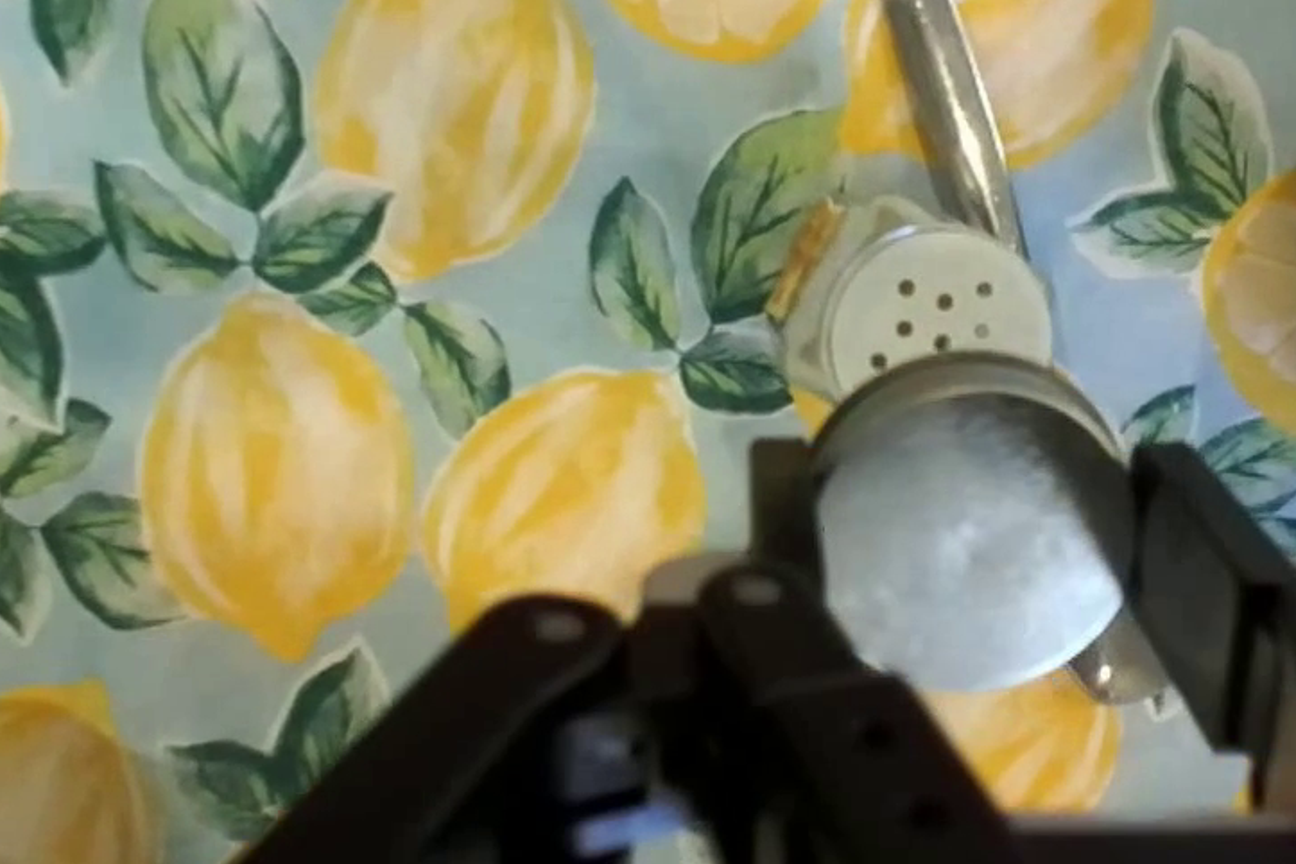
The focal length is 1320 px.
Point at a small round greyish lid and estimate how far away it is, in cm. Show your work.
Pixel: (963, 450)
Edges: (967, 355), (977, 688)
Apparent size = sqrt((977 - 967)^2 + (688 - 355)^2) = 333 px
Physical size ≈ 4.4 cm
Distance = focal length * physical size / apparent size = 1320 * 4.4 / 333 = 17.4 cm
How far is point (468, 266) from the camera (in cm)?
32.8
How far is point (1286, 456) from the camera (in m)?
0.339
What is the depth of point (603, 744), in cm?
11.5
